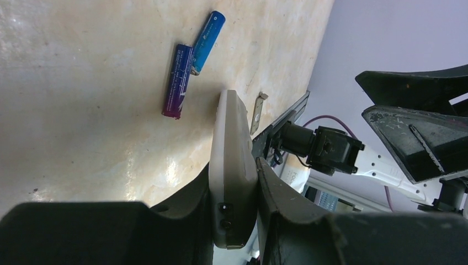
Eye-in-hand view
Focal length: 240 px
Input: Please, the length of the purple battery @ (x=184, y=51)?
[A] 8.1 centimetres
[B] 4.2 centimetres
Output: [B]
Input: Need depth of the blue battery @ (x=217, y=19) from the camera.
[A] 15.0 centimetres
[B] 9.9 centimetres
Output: [A]
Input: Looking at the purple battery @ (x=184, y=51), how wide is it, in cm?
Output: 1.0 centimetres
